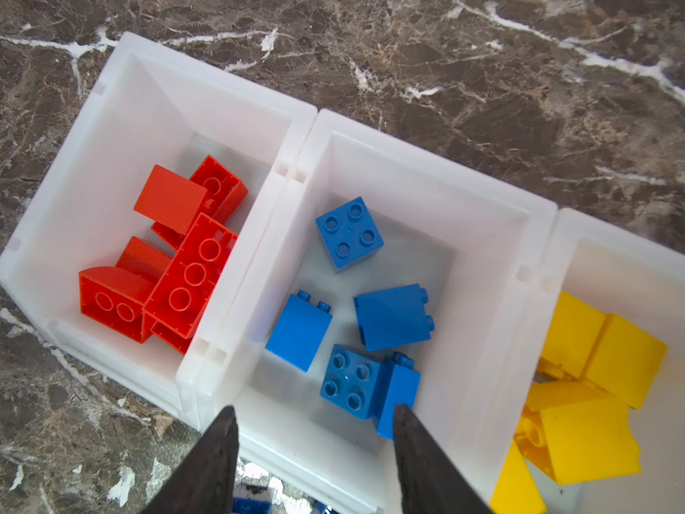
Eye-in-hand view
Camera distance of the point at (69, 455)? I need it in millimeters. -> 190 millimeters
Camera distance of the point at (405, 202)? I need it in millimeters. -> 177 millimeters
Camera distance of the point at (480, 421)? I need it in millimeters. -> 127 millimeters
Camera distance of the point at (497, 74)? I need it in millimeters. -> 240 millimeters
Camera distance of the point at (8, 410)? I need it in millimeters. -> 192 millimeters
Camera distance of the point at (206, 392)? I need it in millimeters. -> 124 millimeters
